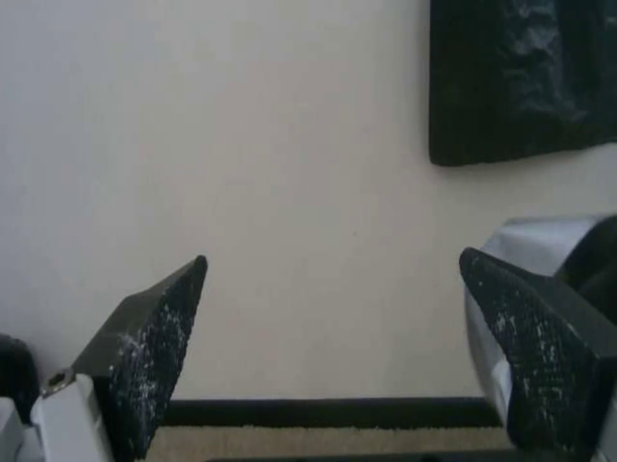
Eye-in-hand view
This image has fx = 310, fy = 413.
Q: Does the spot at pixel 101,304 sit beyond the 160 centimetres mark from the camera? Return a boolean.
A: false
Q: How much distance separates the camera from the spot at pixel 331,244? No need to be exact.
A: about 56 centimetres
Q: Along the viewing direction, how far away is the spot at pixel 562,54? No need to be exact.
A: about 40 centimetres
